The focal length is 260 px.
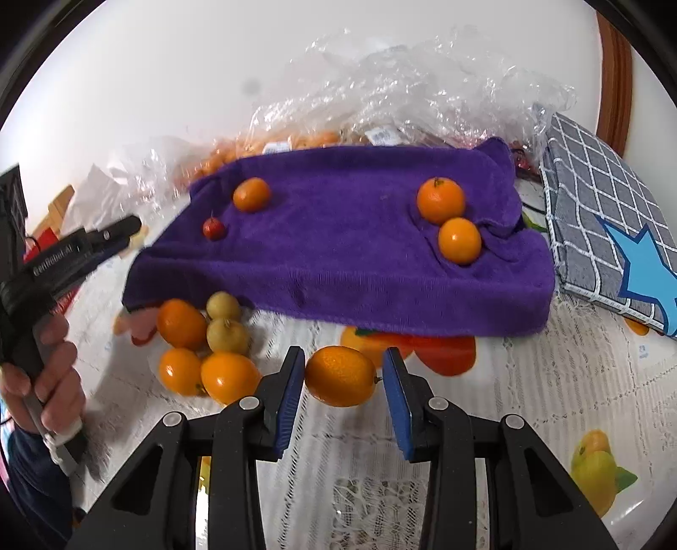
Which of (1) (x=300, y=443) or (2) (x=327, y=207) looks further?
(2) (x=327, y=207)

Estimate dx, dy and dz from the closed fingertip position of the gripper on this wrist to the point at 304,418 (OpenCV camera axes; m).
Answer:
(-0.023, 0.036, 0.002)

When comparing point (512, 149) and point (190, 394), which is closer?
point (190, 394)

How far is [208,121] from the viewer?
15.42 inches

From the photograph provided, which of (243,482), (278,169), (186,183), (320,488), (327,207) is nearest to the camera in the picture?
(243,482)

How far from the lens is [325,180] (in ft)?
0.954

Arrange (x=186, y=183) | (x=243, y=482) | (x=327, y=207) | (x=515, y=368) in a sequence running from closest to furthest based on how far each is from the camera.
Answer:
(x=243, y=482) → (x=515, y=368) → (x=327, y=207) → (x=186, y=183)

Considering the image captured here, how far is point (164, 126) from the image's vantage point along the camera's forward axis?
390 mm

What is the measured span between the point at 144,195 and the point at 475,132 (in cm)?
49.0

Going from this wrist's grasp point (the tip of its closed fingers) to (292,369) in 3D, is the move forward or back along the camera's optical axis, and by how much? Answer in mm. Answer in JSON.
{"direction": "back", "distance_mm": 30}

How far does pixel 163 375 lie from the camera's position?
0.433 ft

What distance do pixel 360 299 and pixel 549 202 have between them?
0.722 feet

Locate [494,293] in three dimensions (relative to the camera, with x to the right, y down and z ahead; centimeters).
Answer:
(8.2, 0.3, 12.5)

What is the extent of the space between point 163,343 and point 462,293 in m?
0.221

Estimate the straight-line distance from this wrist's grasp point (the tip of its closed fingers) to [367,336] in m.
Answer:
0.032

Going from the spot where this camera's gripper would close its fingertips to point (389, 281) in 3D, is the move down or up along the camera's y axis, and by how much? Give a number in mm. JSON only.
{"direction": "up", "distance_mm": 40}

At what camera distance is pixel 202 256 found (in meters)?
0.228

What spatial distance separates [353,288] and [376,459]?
0.309ft

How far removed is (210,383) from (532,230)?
23.1 cm

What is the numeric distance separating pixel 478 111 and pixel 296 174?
250 millimetres

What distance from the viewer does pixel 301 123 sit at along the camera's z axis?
0.342 metres

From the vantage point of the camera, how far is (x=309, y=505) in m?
0.097

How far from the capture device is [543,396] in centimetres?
11.2

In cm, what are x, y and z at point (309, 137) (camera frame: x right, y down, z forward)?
(-4.9, -21.4, 32.5)

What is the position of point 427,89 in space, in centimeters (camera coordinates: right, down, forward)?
(11.5, -27.3, 27.0)

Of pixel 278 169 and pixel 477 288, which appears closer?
pixel 477 288

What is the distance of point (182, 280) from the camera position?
0.181 meters
